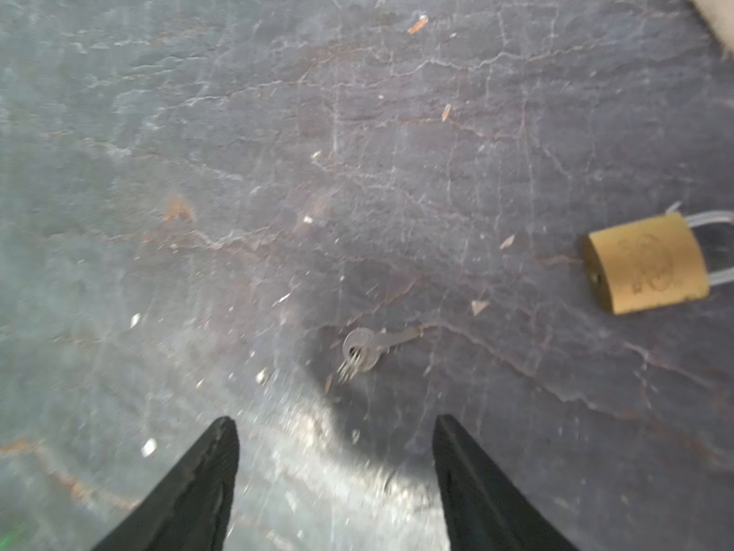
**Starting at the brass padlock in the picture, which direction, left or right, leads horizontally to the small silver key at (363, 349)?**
left

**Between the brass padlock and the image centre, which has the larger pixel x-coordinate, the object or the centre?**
the object

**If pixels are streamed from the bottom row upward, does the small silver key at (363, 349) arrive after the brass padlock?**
no

